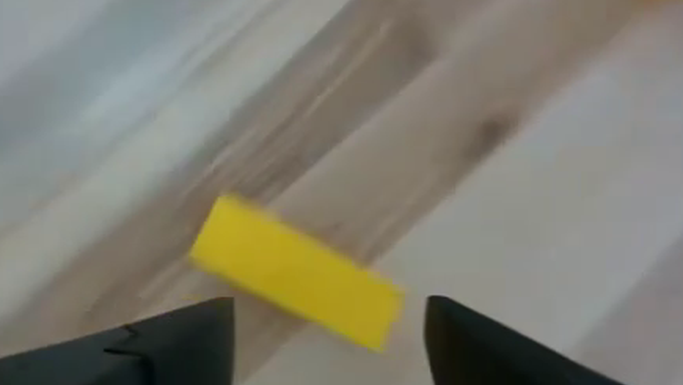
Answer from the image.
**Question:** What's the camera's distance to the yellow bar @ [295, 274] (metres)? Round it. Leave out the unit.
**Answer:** 0.17

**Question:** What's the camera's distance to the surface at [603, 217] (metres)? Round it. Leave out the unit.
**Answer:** 0.23

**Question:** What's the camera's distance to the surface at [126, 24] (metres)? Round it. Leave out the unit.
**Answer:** 0.17

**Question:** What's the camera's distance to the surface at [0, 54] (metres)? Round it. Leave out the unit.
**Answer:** 0.16

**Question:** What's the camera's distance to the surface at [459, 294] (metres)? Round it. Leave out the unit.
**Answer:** 0.21

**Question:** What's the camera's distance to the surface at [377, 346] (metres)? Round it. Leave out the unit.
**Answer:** 0.18

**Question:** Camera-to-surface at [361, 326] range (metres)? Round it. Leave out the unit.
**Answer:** 0.18

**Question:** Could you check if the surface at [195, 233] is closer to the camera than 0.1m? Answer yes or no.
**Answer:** No.

